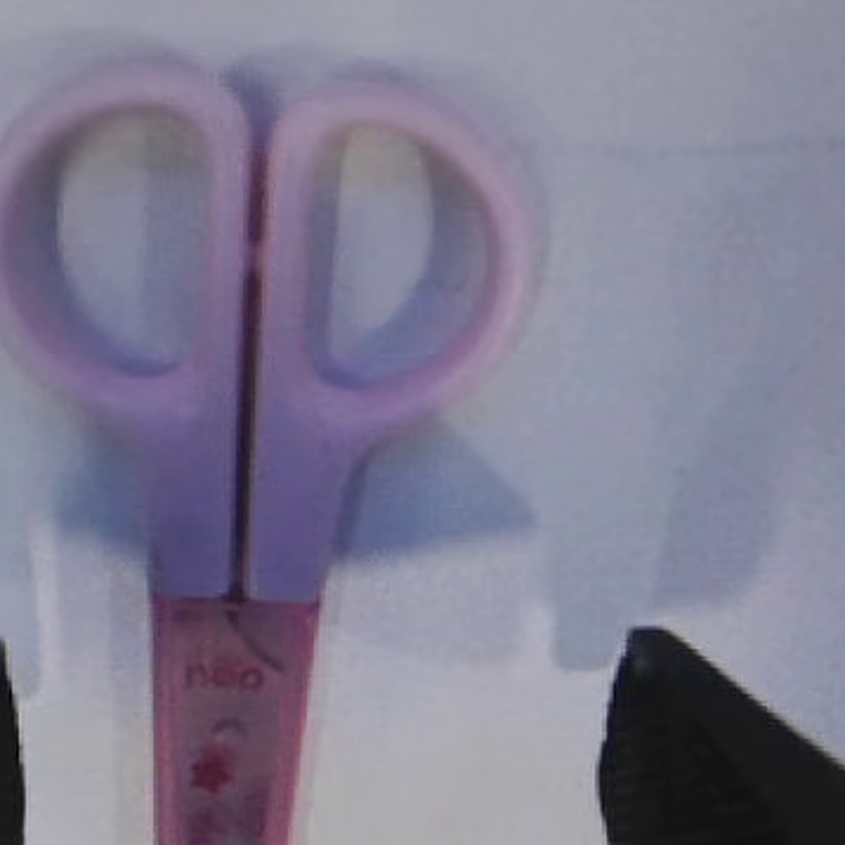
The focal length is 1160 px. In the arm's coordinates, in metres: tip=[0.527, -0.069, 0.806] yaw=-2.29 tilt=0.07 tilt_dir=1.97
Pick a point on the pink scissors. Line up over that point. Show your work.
Pink scissors: at (246, 612)
Where the gripper would land: (308, 636)
Gap right in the image: about -0.007 m
Gap up in the image: about 0.003 m
Image right, in the arm's axes = (cos(yaw), sin(yaw)) = (cos(-2.29), sin(-2.29)) = (-0.659, -0.752)
Image up, in the arm's axes = (-sin(yaw), cos(yaw)) = (0.752, -0.659)
Move = gap right * image right + gap up * image up = -0.007 * (-0.659, -0.752) + 0.003 * (0.752, -0.659) = (0.007, 0.003) m
Goal = tip + move = (0.527, -0.069) + (0.007, 0.003) = (0.534, -0.066) m
Distance to move = sqrt(0.007^2 + 0.003^2) = 0.008 m
Lined up before the move (within 0.02 m)? 0.008 < 0.02, so yes
